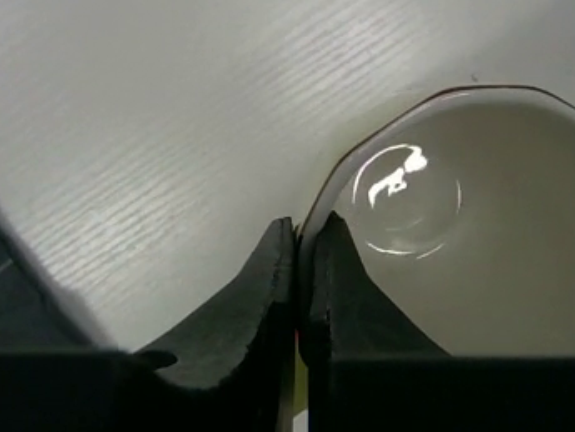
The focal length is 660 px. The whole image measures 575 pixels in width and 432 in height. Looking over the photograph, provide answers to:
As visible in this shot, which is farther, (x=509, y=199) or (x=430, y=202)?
(x=430, y=202)

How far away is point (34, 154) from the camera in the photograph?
266 mm

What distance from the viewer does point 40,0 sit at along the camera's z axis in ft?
0.848

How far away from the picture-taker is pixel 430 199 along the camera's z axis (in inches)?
8.33

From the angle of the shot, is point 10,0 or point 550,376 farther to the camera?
point 10,0

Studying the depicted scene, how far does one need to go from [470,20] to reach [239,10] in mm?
92

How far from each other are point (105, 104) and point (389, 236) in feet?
0.411

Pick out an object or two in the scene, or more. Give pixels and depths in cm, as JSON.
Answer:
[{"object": "pale cup", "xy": [515, 227], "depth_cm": 18.8}]

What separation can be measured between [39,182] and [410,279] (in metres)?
0.151

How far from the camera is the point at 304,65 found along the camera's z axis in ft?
0.845

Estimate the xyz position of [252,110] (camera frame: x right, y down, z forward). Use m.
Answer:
(-0.014, -0.042, 0.260)

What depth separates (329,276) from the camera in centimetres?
10.8

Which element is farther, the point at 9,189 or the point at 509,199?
the point at 9,189

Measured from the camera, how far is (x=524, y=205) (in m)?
0.183

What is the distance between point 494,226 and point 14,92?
0.190 m

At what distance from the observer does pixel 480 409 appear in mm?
33

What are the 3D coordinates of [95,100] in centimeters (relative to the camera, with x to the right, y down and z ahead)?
(-7.5, -4.6, 26.2)

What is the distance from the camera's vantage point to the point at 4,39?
10.27 inches
